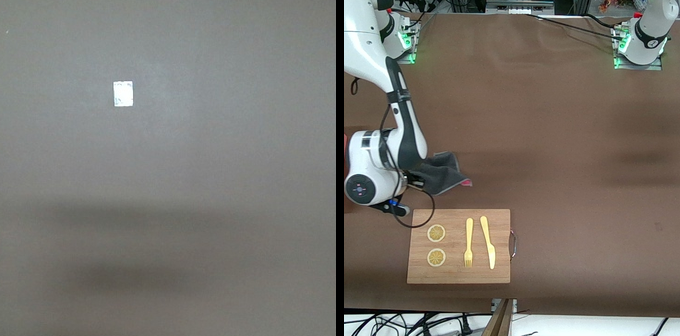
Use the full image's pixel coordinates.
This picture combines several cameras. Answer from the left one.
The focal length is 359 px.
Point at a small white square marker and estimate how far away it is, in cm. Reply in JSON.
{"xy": [123, 93], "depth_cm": 45.5}
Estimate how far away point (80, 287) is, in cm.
51.2
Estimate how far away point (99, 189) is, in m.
0.482
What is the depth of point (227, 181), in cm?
47.8
